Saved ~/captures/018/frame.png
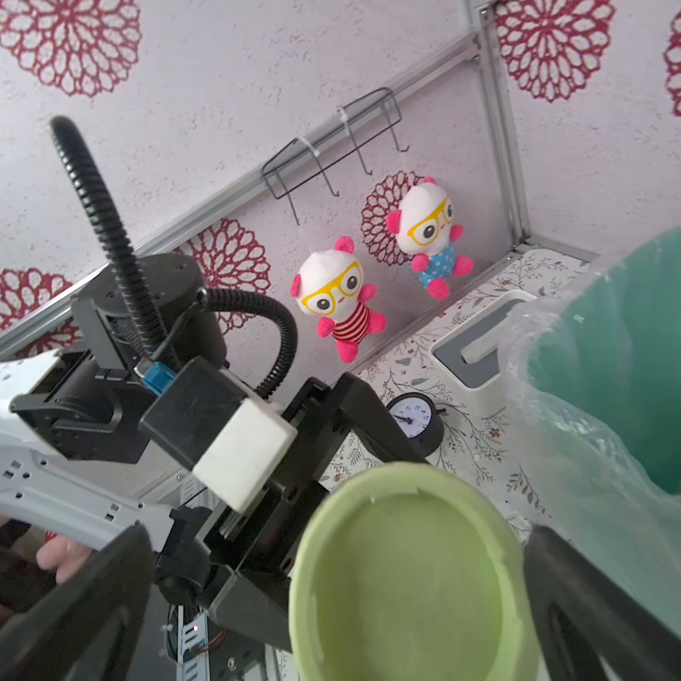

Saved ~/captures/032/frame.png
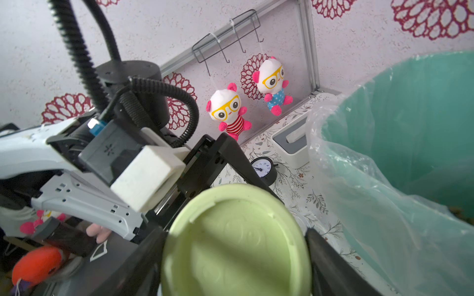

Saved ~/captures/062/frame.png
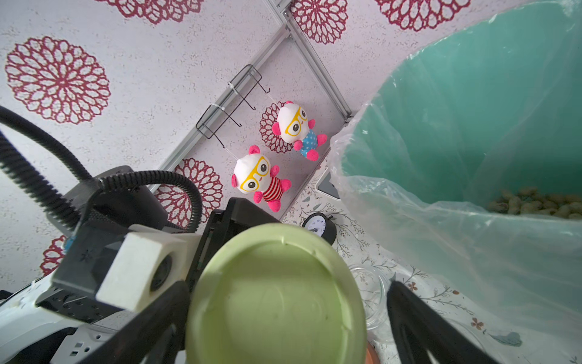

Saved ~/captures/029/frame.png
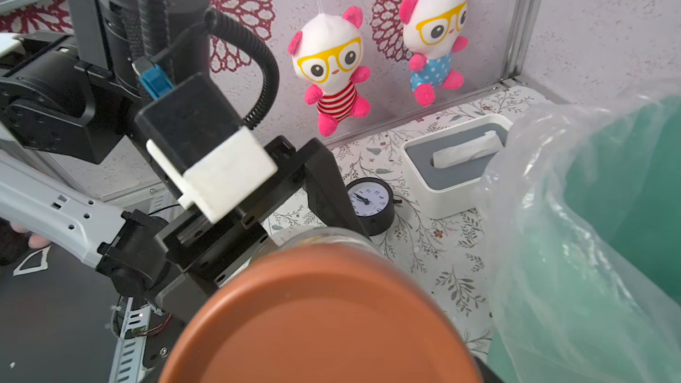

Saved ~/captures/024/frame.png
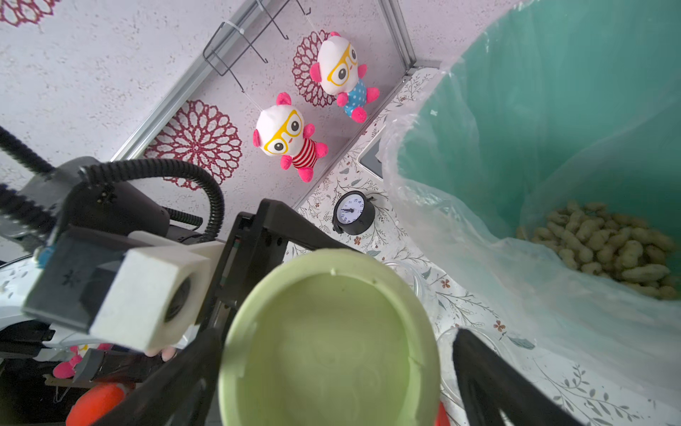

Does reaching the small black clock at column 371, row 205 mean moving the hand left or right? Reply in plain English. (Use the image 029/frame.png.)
Relative to the end effector, the small black clock at column 371, row 205 falls on the right.
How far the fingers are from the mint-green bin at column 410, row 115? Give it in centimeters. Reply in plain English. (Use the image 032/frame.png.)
The Euclidean distance from the gripper fingertips to the mint-green bin at column 410, row 115 is 32.9 cm.
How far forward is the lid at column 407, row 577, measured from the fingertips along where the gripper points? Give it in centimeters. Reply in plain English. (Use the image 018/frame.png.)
Projected onto the approach axis, the distance from the fingertips to the lid at column 407, row 577 comes to 1.2 cm.
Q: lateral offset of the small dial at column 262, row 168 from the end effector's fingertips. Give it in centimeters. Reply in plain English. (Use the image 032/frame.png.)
The horizontal offset in the image from the tool tip to the small dial at column 262, row 168 is 8.3 cm to the right.
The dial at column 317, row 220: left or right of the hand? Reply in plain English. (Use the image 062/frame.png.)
In the photo, the dial at column 317, row 220 is found to the right of the gripper.
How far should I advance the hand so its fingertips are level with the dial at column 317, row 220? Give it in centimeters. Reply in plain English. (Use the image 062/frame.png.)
The forward offset of the dial at column 317, row 220 from the gripper's fingertips along the approach axis is 37.0 cm.
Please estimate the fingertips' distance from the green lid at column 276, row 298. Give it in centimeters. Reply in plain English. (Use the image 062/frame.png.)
Distance from the claw tips to the green lid at column 276, row 298 is estimated at 0.9 cm.
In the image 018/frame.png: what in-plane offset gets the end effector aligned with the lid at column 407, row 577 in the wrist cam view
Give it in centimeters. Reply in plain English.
Centering the claw on the lid at column 407, row 577 means moving it 2.1 cm to the right and 2.9 cm down.
